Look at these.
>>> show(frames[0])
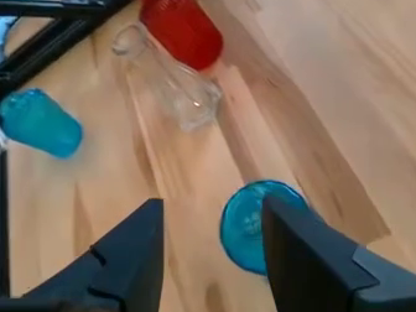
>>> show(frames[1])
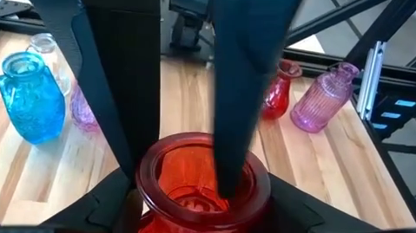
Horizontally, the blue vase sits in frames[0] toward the left.
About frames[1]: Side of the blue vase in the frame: left.
